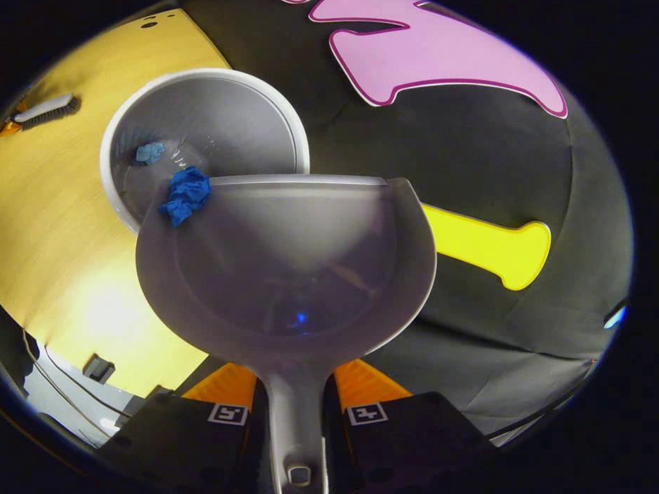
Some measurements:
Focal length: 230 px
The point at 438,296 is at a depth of 434 mm.
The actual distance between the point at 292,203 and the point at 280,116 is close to 160 mm.
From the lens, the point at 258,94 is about 201 mm away.
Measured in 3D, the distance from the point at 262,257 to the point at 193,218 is 70 mm.
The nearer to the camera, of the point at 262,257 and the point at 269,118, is the point at 262,257.
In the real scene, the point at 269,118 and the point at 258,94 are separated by 42 mm, point to point.
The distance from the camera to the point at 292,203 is 173 mm.
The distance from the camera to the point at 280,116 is 232 mm.
